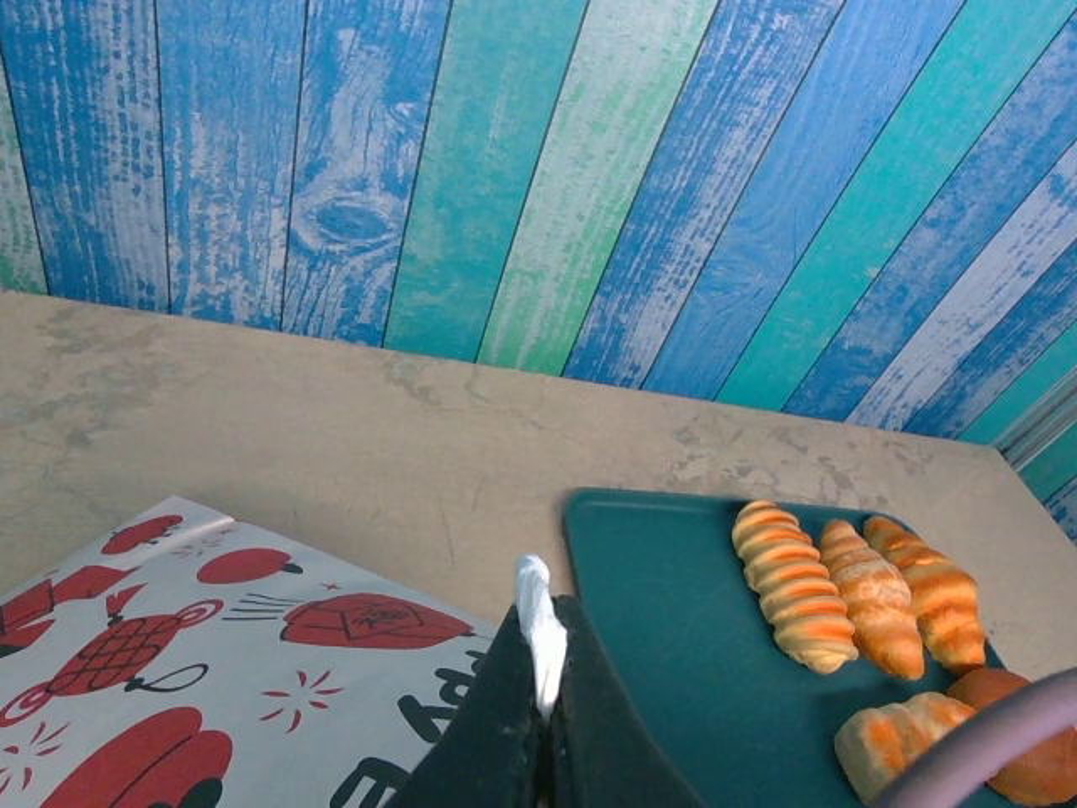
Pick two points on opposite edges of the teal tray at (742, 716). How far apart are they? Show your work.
True span ≈ 25.2 cm
Edges: (564, 513), (832, 741)
Apparent span = √((832 - 564)² + (741 - 513)²) = 352 px
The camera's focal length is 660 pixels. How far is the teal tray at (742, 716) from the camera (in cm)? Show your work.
Distance from the camera = focal length · true span / apparent span = 660 · 25.2 / 352 = 47.2 cm
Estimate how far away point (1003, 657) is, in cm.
58.3
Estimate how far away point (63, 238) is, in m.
0.532
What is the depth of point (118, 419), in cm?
47.9
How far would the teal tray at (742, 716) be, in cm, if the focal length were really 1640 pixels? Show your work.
Distance from the camera = focal length · true span / apparent span = 1640 · 25.2 / 352 = 117.4 cm
